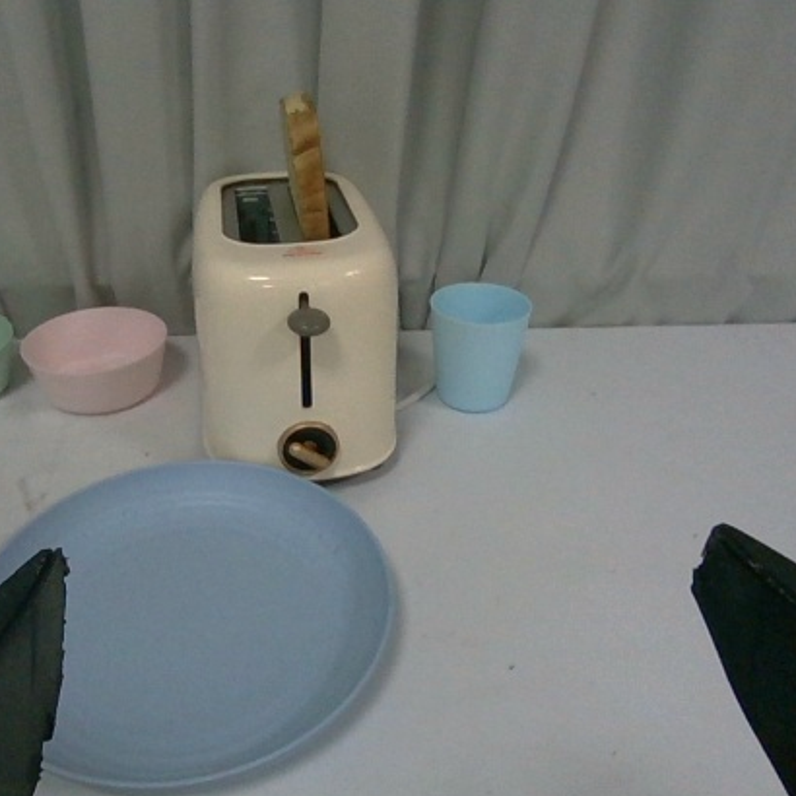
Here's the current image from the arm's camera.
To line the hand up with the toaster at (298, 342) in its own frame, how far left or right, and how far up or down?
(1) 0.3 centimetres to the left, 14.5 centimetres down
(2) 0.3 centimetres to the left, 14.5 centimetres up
1
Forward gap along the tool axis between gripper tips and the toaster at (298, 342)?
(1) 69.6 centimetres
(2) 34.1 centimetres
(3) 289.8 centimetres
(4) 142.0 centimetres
2
